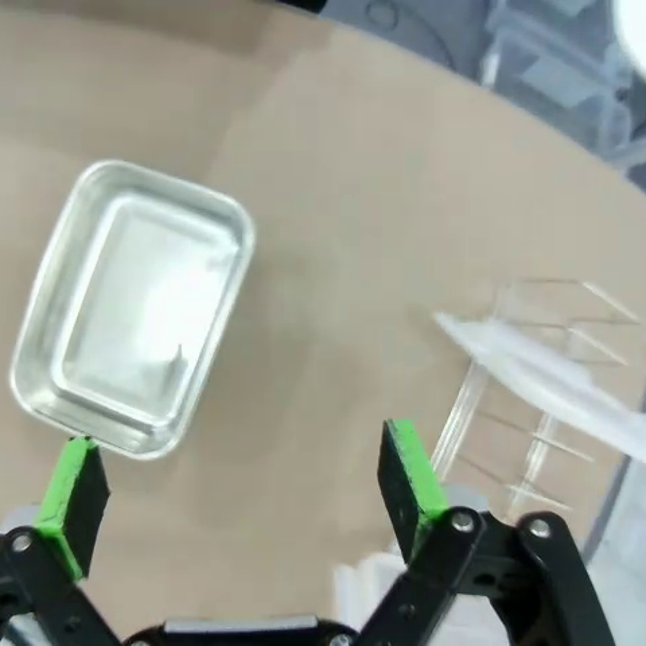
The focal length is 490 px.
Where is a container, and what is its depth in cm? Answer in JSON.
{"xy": [143, 265], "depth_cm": 37.8}
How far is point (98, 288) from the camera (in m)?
0.378
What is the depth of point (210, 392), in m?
0.373
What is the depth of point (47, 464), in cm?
37.5
